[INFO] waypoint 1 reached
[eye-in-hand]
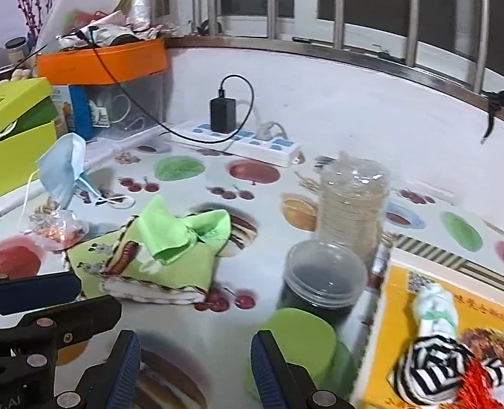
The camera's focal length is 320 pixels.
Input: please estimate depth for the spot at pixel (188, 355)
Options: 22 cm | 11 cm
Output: 22 cm
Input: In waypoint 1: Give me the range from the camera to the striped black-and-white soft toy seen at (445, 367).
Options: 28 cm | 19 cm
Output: 19 cm
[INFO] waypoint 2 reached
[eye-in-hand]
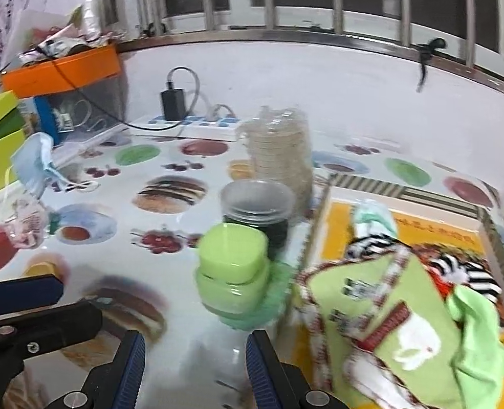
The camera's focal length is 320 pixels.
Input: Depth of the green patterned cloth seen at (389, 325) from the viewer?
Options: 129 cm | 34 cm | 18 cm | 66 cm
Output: 18 cm
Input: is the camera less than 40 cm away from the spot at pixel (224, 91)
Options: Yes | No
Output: No
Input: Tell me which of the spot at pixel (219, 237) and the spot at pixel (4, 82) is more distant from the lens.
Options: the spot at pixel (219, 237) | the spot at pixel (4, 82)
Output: the spot at pixel (4, 82)
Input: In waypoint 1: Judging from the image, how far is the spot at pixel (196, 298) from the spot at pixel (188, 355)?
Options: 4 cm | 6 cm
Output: 6 cm
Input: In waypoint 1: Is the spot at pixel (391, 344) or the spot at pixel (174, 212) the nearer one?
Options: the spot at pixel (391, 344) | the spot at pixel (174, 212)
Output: the spot at pixel (391, 344)
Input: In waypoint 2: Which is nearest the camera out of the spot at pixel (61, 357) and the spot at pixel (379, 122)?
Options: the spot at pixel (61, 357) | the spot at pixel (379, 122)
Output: the spot at pixel (61, 357)
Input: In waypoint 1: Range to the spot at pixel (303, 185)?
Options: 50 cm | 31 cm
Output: 50 cm
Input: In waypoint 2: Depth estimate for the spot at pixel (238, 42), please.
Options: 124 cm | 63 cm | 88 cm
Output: 63 cm
